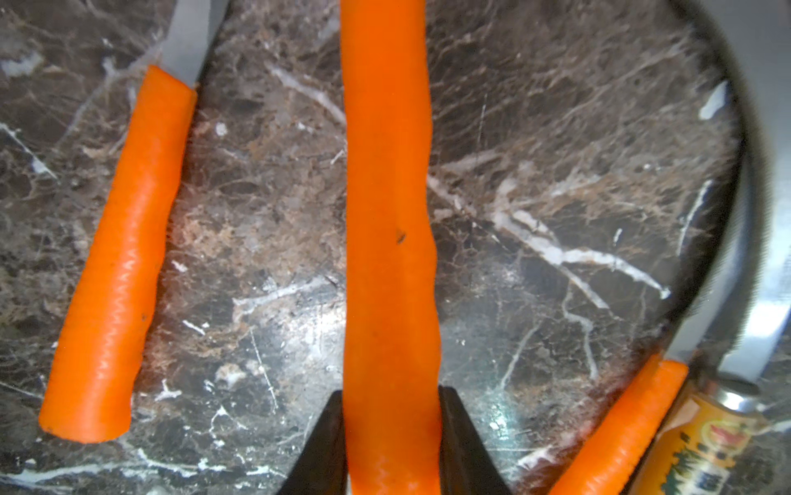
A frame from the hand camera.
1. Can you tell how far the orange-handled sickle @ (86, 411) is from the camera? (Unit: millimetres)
112mm
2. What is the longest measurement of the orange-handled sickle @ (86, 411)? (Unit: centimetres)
14cm
